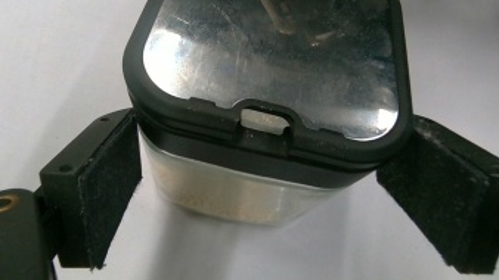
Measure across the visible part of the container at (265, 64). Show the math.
Physical span ≈ 6.9 cm
Opposite edges: (127, 85), (408, 85)
Apparent span = 408 - 127 = 281 px
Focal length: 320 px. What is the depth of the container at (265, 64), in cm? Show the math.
Distance from the camera = focal length × physical span / apparent span = 320 × 6.9 / 281 = 7.9 cm
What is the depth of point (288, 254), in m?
0.145
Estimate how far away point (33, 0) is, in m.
0.196
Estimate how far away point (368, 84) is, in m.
0.087
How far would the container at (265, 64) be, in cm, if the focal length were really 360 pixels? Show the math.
Distance from the camera = focal length × physical span / apparent span = 360 × 6.9 / 281 = 8.8 cm
